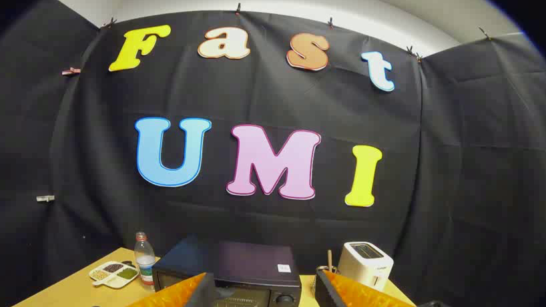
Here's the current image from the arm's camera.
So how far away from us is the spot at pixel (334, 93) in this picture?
94.4 cm

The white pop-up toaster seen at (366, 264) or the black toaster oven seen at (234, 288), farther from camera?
the white pop-up toaster

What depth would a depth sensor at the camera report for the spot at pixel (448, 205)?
81.0 cm

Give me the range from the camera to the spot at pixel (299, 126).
89.0 cm

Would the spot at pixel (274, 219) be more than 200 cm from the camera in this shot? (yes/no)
no

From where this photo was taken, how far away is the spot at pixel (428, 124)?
99.3 cm

